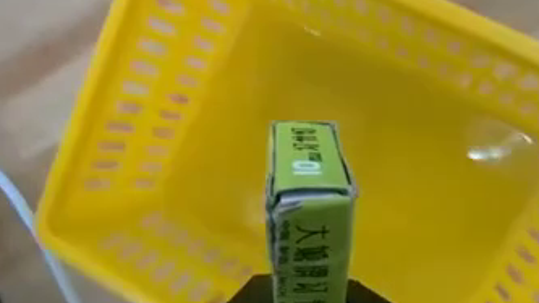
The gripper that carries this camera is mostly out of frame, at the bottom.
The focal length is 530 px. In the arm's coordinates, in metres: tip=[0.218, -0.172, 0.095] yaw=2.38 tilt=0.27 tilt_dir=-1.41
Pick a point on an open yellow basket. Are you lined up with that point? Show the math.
Open yellow basket: pixel (447, 253)
Going straight down, the gripper lands at: (305, 299)
Offset right in the image ≈ 0.039 m
Offset up in the image ≈ -0.011 m, after correcting for the viewing angle (in raw pixels, the point is above the landing spot)
Image right, in the arm's axes = (cos(yaw), sin(yaw)) = (cos(2.38), sin(2.38)) = (-0.724, 0.690)
Image up, in the arm's axes = (-sin(yaw), cos(yaw)) = (-0.690, -0.724)
Move = offset right × image right + offset up × image up = 0.039 × (-0.724, 0.690) + (-0.011) × (-0.690, -0.724) = (-0.021, 0.035) m
New position = tip + move = (0.218, -0.172) + (-0.021, 0.035) = (0.197, -0.137) m
Distance to move = √((-0.021)² + 0.035²) = 0.041 m
Lined up (within 0.02 m)? 0.041 ≥ 0.02, so no
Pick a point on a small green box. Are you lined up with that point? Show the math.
Small green box: pixel (309, 190)
Going straight down, the gripper lands at: (305, 299)
Offset right in the image ≈ 0.004 m
Offset up in the image ≈ 0.027 m
Image right, in the arm's axes = (cos(yaw), sin(yaw)) = (cos(2.38), sin(2.38)) = (-0.724, 0.690)
Image up, in the arm's axes = (-sin(yaw), cos(yaw)) = (-0.690, -0.724)
Move = offset right × image right + offset up × image up = 0.004 × (-0.724, 0.690) + 0.027 × (-0.690, -0.724) = (-0.022, -0.017) m
New position = tip + move = (0.218, -0.172) + (-0.022, -0.017) = (0.196, -0.189) m
Distance to move = √((-0.022)² + (-0.017)²) = 0.028 m
Lined up (within 0.02 m)? 0.028 ≥ 0.02, so no
